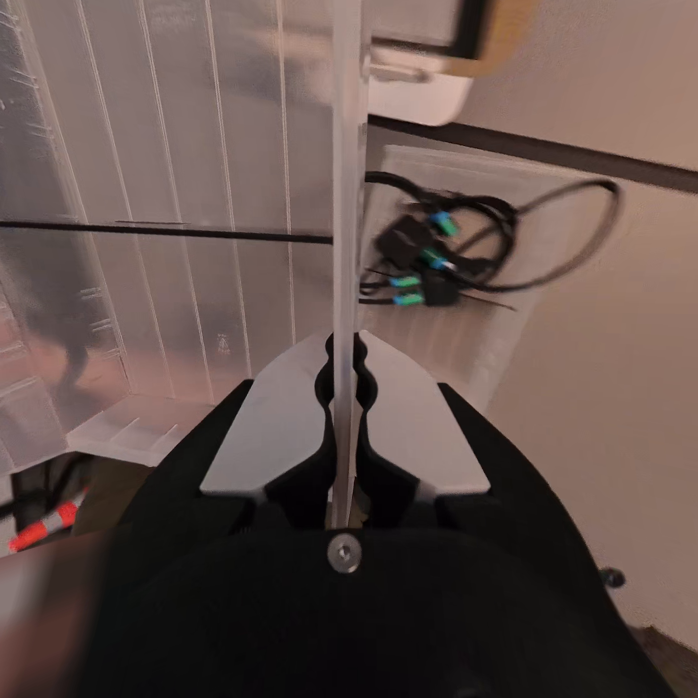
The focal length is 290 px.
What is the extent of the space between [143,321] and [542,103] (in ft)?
1.664

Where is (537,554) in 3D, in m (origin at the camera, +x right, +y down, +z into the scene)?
(0.034, 0.037, 0.053)

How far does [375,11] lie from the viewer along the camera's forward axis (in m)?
0.264

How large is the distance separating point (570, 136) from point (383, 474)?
0.494m

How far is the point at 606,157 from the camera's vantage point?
0.356 metres

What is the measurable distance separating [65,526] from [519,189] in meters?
2.160

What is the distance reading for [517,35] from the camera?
24.3 cm

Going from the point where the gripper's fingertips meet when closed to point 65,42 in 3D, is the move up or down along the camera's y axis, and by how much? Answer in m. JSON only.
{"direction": "up", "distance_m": 0.141}

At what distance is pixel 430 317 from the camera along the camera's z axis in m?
0.467

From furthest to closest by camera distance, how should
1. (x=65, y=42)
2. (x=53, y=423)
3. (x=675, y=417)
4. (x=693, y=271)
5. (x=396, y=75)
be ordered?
(x=675, y=417) → (x=693, y=271) → (x=396, y=75) → (x=53, y=423) → (x=65, y=42)

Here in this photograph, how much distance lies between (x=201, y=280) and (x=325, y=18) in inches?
5.58

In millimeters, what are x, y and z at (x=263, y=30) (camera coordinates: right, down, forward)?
(-37, -137, 126)

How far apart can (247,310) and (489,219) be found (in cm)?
37.8

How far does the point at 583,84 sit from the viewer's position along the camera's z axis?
0.350 m

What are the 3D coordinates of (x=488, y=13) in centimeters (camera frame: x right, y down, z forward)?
(11.2, -26.9, 23.5)

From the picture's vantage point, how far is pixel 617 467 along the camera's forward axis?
419 millimetres

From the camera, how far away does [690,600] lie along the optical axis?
0.423 meters

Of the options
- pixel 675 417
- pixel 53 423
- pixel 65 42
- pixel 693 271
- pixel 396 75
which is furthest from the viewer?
pixel 675 417

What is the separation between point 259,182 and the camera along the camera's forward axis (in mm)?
155

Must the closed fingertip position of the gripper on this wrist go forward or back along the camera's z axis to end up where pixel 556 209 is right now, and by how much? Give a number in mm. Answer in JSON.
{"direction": "forward", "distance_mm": 238}

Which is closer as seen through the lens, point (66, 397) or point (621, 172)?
point (66, 397)

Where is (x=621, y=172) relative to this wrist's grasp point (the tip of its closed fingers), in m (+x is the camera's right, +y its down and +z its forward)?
(0.331, -0.206, 0.210)

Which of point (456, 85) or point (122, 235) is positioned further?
point (456, 85)

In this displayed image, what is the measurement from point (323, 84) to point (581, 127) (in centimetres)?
40.4

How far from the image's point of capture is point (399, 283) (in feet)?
1.240

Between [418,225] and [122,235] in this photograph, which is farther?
[418,225]

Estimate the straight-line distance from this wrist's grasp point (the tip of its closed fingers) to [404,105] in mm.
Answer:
438
